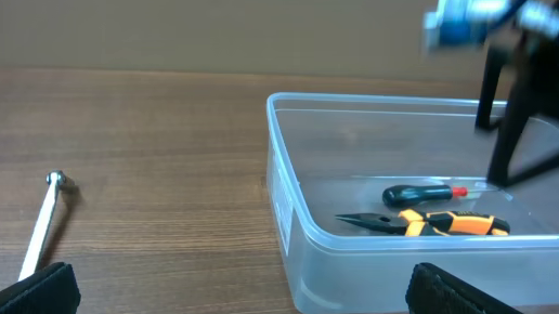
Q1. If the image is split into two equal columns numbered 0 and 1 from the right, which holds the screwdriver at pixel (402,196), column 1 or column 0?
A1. column 0

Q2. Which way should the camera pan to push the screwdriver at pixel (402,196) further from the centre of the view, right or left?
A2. left

